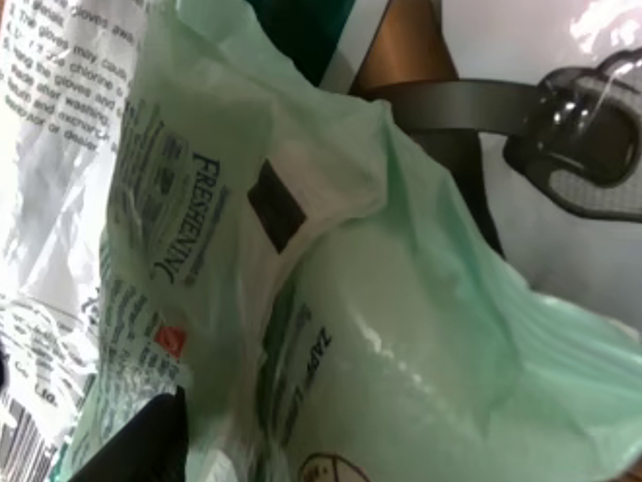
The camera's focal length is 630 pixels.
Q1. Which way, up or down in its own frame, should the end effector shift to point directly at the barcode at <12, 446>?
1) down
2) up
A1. 1)

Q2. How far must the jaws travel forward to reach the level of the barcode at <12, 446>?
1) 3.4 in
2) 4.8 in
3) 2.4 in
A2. 3)

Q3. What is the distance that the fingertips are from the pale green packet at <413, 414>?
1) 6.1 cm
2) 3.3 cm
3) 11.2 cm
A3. 2)

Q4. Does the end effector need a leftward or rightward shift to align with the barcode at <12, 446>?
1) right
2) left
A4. 2)

